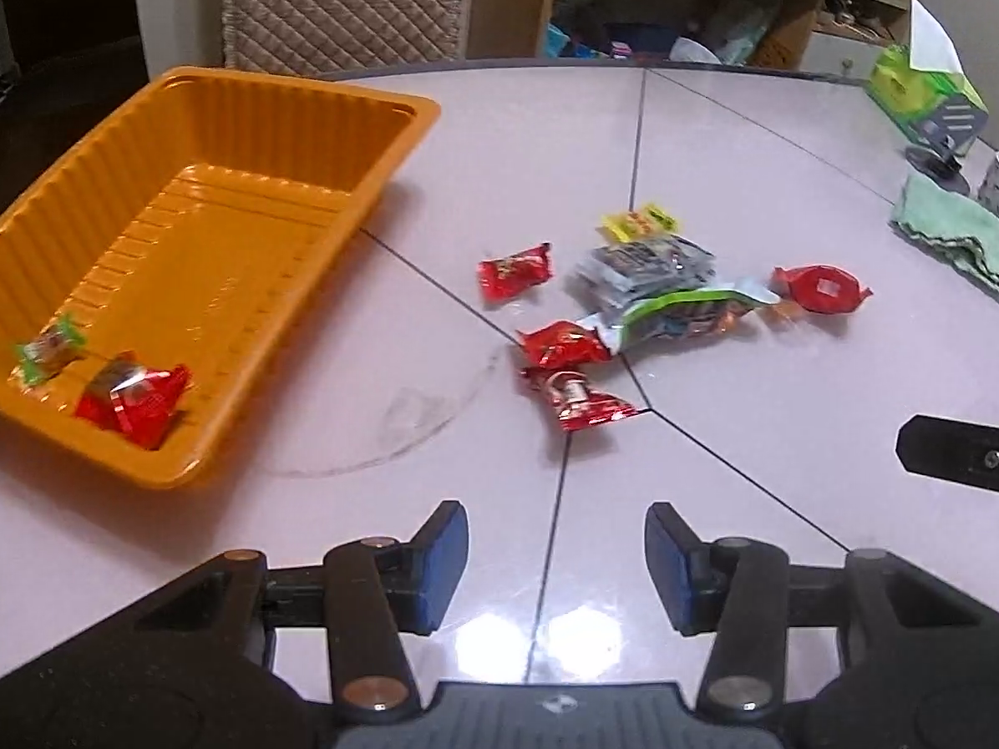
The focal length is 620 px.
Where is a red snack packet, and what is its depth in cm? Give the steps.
Location: (507, 277)
Edge pixels: (479, 285), (550, 263)
Size in pixels = sqrt((550 - 479)**2 + (285 - 263)**2) = 74 px
Real size ~ 4.1 cm
Distance from the camera = focal length * real size / size in pixels = 620 * 4.1 / 74 = 34.4 cm
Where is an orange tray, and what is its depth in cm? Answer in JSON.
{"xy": [187, 228], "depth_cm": 33.7}
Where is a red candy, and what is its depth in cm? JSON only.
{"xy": [131, 397], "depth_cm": 22.3}
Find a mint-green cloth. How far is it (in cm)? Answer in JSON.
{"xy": [948, 225], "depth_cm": 45.7}
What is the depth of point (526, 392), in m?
0.307
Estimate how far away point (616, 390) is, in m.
0.317
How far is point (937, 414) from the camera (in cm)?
34.6
